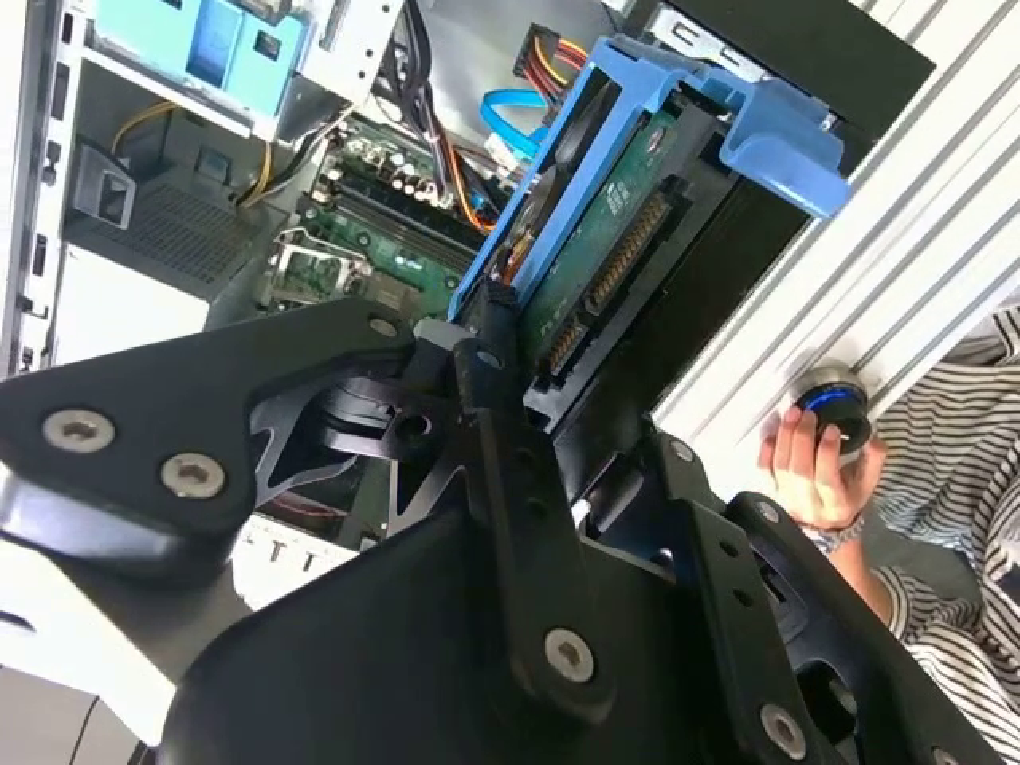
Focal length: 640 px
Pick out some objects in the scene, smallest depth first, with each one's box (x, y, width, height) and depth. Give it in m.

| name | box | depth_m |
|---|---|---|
| green circuit board | [520, 112, 161, 259] | 0.121 |
| green circuit board | [339, 116, 96, 66] | 0.448 |
| green circuit board | [306, 209, 155, 113] | 0.505 |

